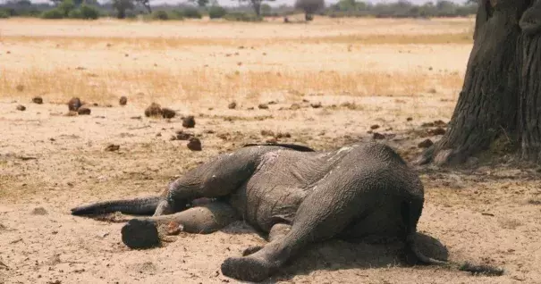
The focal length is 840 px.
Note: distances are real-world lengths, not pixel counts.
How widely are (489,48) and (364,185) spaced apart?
4.00 m

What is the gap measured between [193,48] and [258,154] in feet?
75.3

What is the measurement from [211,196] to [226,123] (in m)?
6.26

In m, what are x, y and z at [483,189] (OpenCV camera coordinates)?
(1.99, 0.45, 7.84)

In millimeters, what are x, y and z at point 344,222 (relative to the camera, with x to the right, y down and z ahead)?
(458, 499, 5156)

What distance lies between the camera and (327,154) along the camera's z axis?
224 inches

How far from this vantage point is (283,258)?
5.08 m

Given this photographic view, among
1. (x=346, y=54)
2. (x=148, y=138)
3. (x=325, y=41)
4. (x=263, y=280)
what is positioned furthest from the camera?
(x=325, y=41)

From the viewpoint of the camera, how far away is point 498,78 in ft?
28.0

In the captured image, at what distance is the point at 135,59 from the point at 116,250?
18299 mm

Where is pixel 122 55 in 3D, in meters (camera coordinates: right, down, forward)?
(-4.34, -2.54, 24.59)

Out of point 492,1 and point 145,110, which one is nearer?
point 492,1

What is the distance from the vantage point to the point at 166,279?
5090 mm

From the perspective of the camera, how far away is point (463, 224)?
6.54 meters

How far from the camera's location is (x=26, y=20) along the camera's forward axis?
57344 millimetres

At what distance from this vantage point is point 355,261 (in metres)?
5.32

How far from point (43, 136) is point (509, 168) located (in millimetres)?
5851

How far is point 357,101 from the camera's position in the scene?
15188 millimetres

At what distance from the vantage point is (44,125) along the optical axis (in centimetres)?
1157

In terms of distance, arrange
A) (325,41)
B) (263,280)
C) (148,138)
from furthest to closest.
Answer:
(325,41)
(148,138)
(263,280)

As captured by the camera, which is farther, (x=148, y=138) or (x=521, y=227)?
(x=148, y=138)

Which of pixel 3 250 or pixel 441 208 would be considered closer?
pixel 3 250

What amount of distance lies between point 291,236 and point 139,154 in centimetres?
497
